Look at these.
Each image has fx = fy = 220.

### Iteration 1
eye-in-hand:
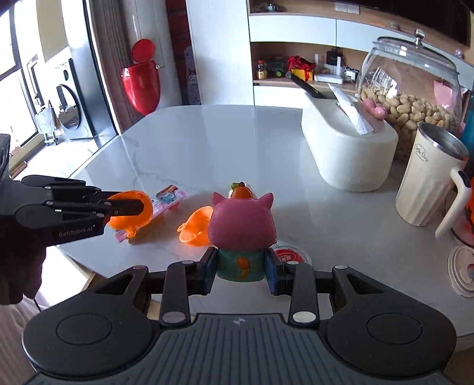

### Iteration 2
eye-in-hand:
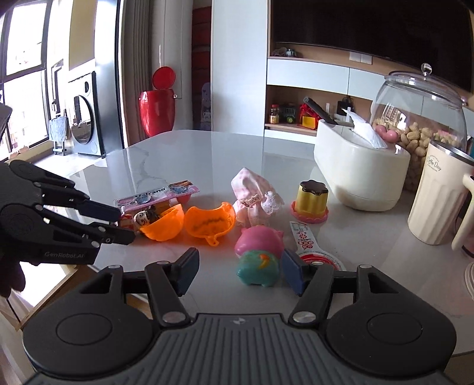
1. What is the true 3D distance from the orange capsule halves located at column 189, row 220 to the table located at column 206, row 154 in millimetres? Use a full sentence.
The distance from the orange capsule halves located at column 189, row 220 to the table located at column 206, row 154 is 280 mm.
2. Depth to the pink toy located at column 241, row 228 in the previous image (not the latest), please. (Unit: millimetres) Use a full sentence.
The camera's distance to the pink toy located at column 241, row 228 in the previous image (not the latest) comes out to 117 mm.
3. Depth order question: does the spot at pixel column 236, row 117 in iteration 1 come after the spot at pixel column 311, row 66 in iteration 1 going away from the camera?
Nope
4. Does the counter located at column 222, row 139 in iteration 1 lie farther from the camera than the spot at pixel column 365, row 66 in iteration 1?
Yep
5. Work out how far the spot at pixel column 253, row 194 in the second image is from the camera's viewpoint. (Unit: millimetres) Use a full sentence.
Looking through the camera, the spot at pixel column 253, row 194 in the second image is about 222 mm away.
